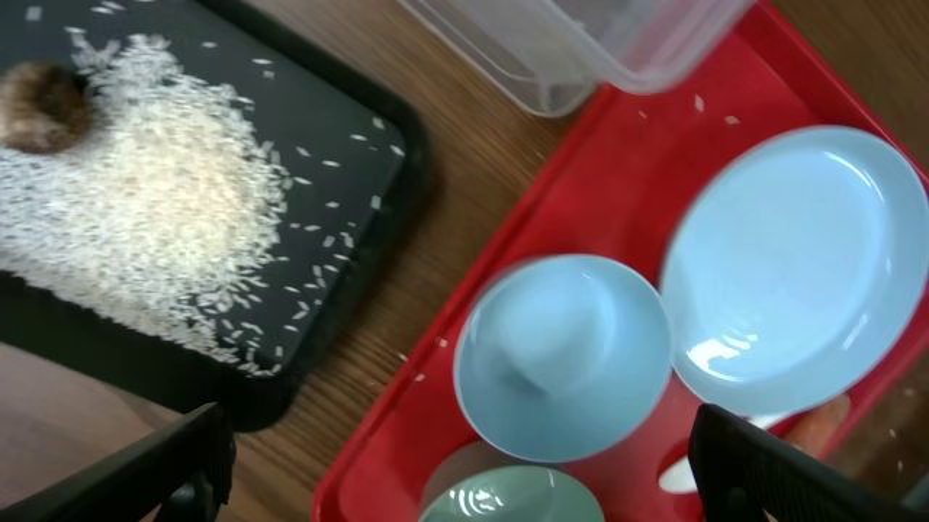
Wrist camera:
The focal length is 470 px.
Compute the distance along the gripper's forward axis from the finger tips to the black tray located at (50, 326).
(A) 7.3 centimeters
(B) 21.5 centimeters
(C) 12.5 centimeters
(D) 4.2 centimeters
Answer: (C) 12.5 centimeters
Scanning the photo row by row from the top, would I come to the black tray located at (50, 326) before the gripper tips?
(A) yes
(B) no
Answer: (A) yes
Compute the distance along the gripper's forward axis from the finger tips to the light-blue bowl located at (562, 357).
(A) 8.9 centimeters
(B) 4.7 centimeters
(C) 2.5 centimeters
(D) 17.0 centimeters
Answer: (D) 17.0 centimeters
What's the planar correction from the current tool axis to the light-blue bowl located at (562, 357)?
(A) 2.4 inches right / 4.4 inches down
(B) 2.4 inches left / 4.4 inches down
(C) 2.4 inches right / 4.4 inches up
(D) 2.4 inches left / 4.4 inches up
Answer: (A) 2.4 inches right / 4.4 inches down
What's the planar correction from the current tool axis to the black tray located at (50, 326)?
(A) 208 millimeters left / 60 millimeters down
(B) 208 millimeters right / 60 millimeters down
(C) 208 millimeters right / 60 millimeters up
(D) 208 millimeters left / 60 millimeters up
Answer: (A) 208 millimeters left / 60 millimeters down
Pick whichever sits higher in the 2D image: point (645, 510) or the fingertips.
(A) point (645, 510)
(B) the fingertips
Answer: (B) the fingertips
